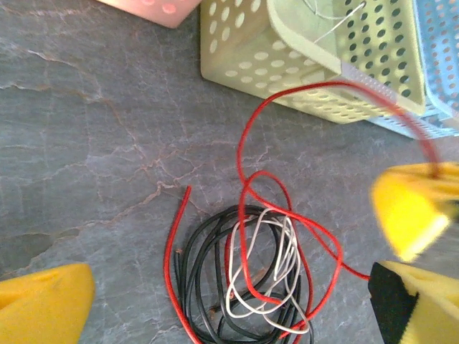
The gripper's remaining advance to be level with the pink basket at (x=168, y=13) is 6 inches.
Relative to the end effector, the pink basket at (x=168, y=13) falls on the left.
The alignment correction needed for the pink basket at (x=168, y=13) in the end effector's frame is 2 inches left and 3 inches up.
